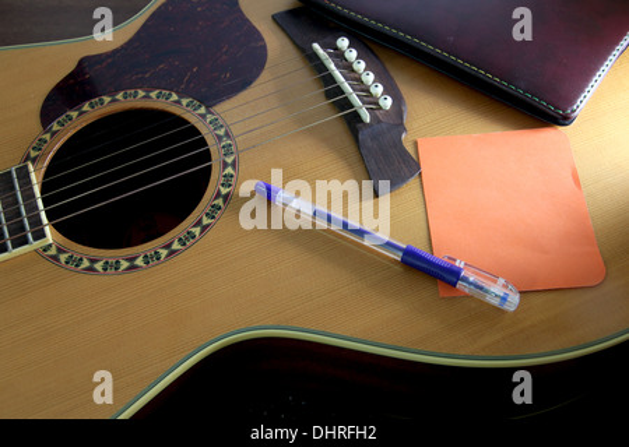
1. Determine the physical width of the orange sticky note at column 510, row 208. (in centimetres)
10.0
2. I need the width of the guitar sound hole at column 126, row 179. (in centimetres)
10.1
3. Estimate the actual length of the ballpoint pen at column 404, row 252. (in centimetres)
13.7
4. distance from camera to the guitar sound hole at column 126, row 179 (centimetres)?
49.2
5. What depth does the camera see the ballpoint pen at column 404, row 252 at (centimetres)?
40.7
